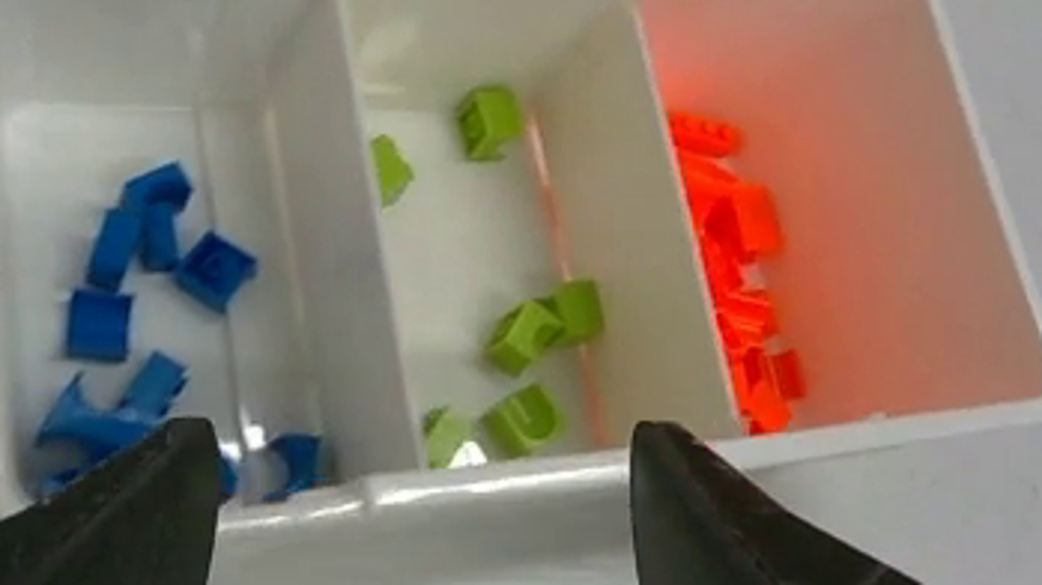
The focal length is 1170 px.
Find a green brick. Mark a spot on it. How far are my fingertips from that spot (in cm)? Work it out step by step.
Where the fingertips would meet: pixel (439, 445), depth ≈ 14.9 cm
Green brick: pixel (488, 108), depth ≈ 35.2 cm
Forward = object depth - fingertip depth = 35.2 - 14.9 = 20.3 cm
Right of the fingertips ≈ 0.7 cm
Down from the fingertips ≈ -7.9 cm
Total distance = √(forward² + right² + down²) = √(20.3² + 0.7² + (-7.9)²) = 21.8 cm
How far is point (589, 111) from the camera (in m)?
0.343
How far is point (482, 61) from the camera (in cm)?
34.1
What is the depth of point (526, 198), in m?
0.366
